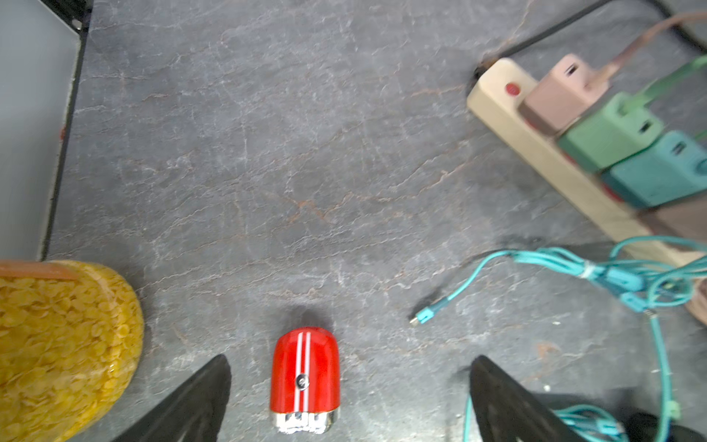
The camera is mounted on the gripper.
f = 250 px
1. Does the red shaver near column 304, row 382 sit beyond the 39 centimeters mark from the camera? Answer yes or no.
no
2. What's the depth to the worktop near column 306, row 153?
27 centimeters
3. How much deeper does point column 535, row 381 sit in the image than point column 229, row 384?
12 centimeters
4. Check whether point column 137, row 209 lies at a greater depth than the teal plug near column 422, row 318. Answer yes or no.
yes
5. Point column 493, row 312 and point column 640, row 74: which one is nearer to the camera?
point column 493, row 312
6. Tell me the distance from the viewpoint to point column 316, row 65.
29 centimeters
